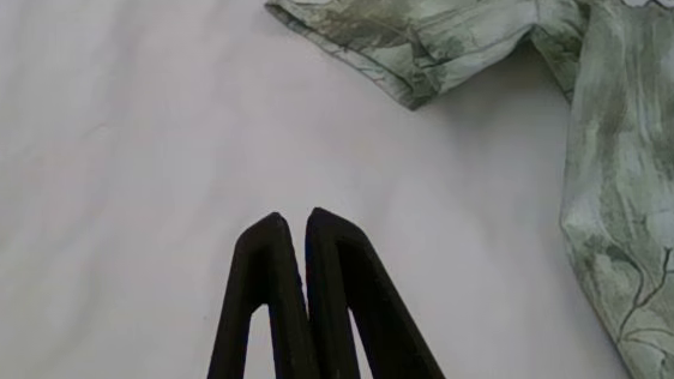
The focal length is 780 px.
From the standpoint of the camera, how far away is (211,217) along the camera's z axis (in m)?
0.365

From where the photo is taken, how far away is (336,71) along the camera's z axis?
419 mm

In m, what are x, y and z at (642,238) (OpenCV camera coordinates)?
(0.119, 0.020, 0.326)

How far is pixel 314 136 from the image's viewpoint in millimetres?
392

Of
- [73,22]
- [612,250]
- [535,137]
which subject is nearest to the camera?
[612,250]

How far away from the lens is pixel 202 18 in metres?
0.458

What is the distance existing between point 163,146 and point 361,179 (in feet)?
0.345

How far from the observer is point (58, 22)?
471 mm

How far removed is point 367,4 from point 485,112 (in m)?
0.101

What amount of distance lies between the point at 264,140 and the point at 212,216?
0.167 feet

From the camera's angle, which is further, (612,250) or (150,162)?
(150,162)

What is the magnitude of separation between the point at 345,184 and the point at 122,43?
174 mm

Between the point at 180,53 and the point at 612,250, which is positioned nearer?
the point at 612,250

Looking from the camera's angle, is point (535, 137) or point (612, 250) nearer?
point (612, 250)

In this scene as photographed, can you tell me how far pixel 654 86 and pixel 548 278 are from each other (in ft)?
0.339

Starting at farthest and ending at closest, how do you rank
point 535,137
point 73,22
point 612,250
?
point 73,22 → point 535,137 → point 612,250

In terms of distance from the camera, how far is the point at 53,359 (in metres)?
0.326

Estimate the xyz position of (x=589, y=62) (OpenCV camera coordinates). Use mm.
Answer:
(105, -53, 356)

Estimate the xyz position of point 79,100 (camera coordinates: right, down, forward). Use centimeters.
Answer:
(-14.5, -5.0, 42.6)

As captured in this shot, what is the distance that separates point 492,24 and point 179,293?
18.3 cm

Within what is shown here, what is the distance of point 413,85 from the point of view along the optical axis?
384mm

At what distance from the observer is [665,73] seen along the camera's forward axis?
366 millimetres

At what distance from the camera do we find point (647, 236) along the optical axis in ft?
1.071
